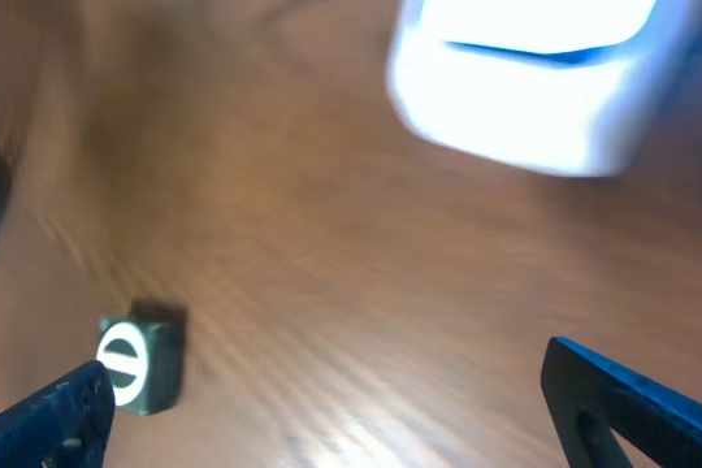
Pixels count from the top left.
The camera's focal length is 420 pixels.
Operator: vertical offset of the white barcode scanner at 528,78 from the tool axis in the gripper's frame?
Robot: up 2.3 inches
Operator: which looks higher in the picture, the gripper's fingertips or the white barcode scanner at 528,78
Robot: the white barcode scanner at 528,78
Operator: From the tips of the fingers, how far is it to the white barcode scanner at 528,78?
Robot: around 5.2 inches
